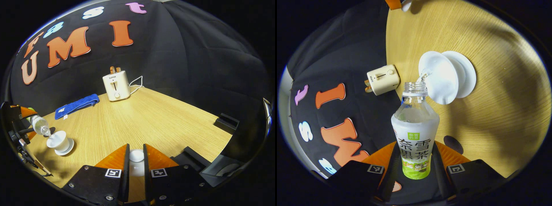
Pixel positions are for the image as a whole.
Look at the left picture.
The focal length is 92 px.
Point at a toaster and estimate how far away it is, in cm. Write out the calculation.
Position in the image: (116, 85)
Endpoints: (105, 86), (128, 80)
Size in pixels = sqrt((128 - 105)^2 + (86 - 80)^2) = 24 px
True size: about 13.9 cm
Distance = focal length * true size / size in pixels = 92 * 13.9 / 24 = 53.3 cm
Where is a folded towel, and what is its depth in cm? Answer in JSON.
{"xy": [77, 106], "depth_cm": 53.1}
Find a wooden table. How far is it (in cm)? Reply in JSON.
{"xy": [152, 119], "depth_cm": 28.8}
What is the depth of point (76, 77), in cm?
59.4
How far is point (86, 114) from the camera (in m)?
0.440
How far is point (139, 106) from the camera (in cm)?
40.8
